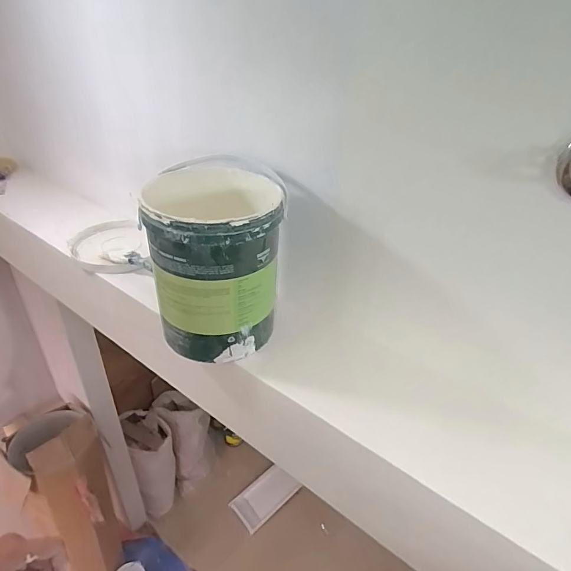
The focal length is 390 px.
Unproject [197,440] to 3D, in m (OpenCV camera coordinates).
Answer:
(-0.545, 0.961, 2.432)

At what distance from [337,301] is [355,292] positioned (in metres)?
0.03

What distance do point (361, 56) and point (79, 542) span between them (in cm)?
226.4

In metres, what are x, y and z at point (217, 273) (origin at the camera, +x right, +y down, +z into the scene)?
(-0.078, -0.013, 0.449)

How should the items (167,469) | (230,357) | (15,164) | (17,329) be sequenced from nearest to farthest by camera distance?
(230,357) < (15,164) < (17,329) < (167,469)

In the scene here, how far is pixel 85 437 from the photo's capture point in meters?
1.56

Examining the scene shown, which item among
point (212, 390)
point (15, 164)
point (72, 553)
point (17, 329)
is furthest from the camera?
point (72, 553)

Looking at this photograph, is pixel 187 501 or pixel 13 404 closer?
pixel 13 404

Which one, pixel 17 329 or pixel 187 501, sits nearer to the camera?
pixel 17 329

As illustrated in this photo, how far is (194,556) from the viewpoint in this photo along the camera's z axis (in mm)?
2306

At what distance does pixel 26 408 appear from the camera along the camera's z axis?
5.591ft

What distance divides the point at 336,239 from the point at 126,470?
2.15 metres

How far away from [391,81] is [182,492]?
107.75 inches

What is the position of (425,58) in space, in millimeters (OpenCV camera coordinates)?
(157, -254, 441)

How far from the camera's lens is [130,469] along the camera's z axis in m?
2.18

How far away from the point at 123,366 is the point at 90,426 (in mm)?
739

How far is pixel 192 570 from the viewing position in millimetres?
2240

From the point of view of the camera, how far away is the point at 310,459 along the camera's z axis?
57.8 cm

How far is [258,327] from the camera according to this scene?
1.739 feet

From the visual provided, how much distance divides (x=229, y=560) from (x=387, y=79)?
2.65 metres

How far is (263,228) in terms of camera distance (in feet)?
1.45

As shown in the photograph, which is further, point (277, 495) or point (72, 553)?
point (277, 495)

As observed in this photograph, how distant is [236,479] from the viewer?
264.9cm
